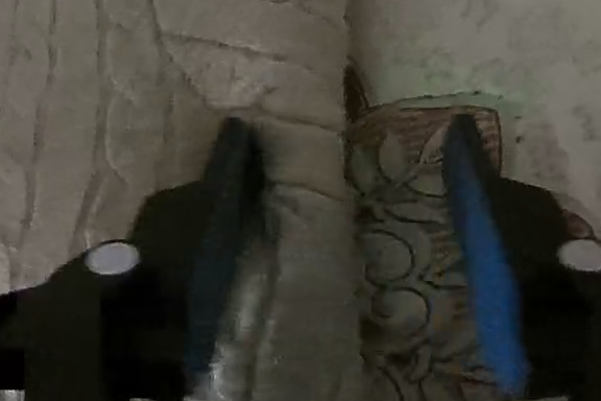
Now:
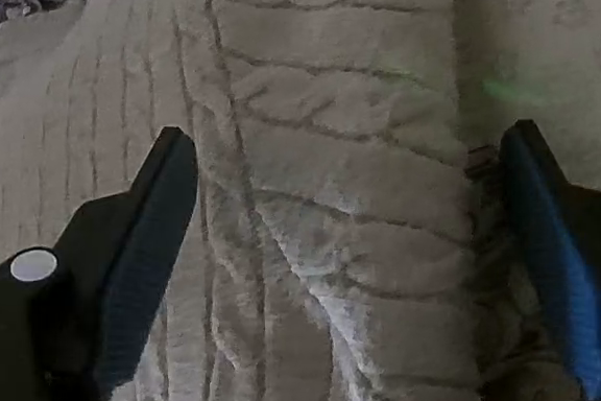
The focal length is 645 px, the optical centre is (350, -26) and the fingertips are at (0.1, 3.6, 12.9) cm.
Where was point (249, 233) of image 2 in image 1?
[157, 69]
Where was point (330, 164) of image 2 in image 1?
[245, 16]
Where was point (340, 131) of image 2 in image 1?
out of view
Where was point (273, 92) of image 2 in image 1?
out of view
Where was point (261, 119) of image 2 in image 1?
out of view
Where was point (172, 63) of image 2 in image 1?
out of view
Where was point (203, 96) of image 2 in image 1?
out of view
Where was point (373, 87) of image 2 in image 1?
out of view
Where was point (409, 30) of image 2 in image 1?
out of view
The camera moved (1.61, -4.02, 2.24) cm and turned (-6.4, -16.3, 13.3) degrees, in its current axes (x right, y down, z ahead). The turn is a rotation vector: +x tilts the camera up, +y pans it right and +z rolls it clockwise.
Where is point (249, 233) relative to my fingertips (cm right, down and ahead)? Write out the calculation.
Match in image 1: (157, 69)
Lens distortion: large, but it mostly cancels out here
With the camera's turn undone = (157, 69) rotated by (6.4, 16.3, -13.3) degrees = (363, 13)
Disparity in y = 13 - 233 = -220 px
Pixels from centre = 13 - (-26) = 39 px
Depth = (focal length * move down - pixels from centre * move ahead) / disparity = (645 * (-4.02) - 39 * 2.24) / (-220) = (-2592.9 - 87.36) / (-220) = -2680.26 / (-220) = 12.2 cm
Right of the camera: about -2.0 cm
Down from the camera: about 5.2 cm
From the fingertips = (right, down, depth) - fingertips = (-2.0, 5.2, 12.2) - (0.1, 3.6, 12.9) = (-2.1, 1.6, -0.7) cm
Between the fingers? maybe
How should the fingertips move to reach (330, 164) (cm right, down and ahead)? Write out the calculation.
Match in image 1: (245, 16)
Lens distortion: small
With the camera's turn undone = (245, 16) rotated by (6.4, 16.3, -13.3) degrees = (432, -54)
Disparity in y = -54 - 164 = -218 px
Pixels from centre = -54 - (-26) = -28 px
Depth = (focal length * move down - pixels from centre * move ahead) / disparity = (645 * (-4.02) - (-28) * 2.24) / (-218) = (-2592.9 - (-62.72)) / (-218) = -2530.18 / (-218) = 11.6 cm
Right of the camera = (x - centre x) * depth / focal length = (330 - 350) * 11.6 / 645 = -0.4 cm
Down from the camera = (y - centre y) * depth / focal length = (164 - (-26)) * 11.6 / 645 = 3.4 cm
From the fingertips = (right, down, depth) - fingertips = (-0.4, 3.4, 11.6) - (0.1, 3.6, 12.9) = (-0.5, -0.2, -1.3) cm
Between the fingers? yes
